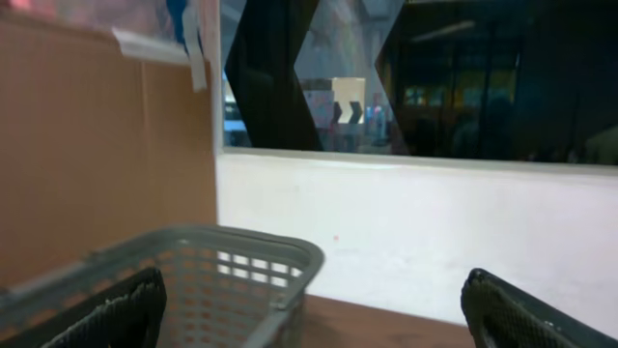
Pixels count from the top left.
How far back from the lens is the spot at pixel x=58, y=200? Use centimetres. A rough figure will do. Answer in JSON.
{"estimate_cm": 49}
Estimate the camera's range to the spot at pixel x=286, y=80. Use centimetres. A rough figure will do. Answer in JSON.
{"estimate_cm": 81}
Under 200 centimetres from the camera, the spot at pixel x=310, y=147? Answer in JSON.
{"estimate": true}
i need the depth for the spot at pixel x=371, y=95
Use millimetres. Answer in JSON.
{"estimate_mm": 752}
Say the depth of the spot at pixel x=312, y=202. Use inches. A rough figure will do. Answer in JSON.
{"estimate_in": 31}
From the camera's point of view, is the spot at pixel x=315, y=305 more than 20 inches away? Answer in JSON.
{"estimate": true}
